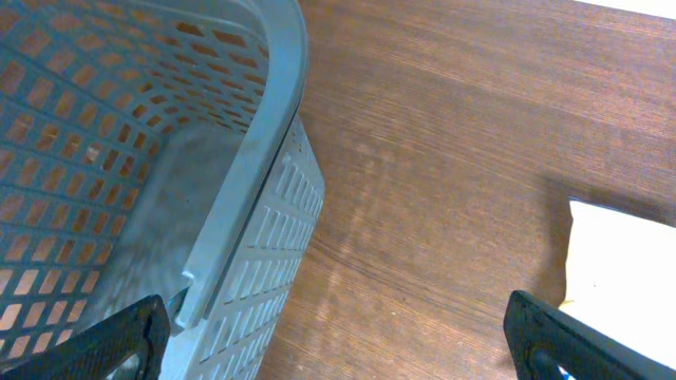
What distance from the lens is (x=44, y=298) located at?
0.364 meters

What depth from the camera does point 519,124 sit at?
0.411 m

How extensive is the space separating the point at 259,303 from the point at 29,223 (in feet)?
0.799

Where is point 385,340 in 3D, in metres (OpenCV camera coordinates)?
(0.052, 0.169, 0.386)

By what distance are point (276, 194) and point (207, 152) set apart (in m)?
0.252

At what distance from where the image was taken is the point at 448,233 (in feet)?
1.306

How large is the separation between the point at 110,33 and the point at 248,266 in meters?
0.234

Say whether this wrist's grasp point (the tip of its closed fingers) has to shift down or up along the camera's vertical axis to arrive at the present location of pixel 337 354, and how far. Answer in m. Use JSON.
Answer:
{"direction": "down", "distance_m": 0.154}

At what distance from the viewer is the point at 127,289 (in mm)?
422

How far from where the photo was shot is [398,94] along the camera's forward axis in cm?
44.9

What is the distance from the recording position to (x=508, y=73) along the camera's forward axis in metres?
0.427

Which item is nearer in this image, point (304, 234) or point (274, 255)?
point (274, 255)

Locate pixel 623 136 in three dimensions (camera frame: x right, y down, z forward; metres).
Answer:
(0.323, -0.061, 0.386)

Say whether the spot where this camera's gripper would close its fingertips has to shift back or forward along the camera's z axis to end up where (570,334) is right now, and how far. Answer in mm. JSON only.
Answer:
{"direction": "back", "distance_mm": 24}

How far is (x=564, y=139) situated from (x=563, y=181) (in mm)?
50

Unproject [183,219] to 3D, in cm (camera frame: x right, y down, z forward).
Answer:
(-19.5, 3.5, 42.8)

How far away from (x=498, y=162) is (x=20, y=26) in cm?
47.0

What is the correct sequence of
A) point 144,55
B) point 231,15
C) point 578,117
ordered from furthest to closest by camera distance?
point 578,117 → point 144,55 → point 231,15

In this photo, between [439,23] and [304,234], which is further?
[439,23]

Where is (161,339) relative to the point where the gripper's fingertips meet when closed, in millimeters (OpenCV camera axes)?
(-48, 7, -2)

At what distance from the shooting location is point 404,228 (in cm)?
40.9

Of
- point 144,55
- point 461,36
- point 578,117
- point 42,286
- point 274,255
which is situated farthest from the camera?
point 461,36

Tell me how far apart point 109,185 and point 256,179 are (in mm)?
337

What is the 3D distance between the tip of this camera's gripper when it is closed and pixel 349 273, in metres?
0.321

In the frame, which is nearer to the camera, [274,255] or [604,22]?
[274,255]

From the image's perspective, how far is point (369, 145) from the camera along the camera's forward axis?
441 millimetres

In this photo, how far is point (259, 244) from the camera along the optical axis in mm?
227
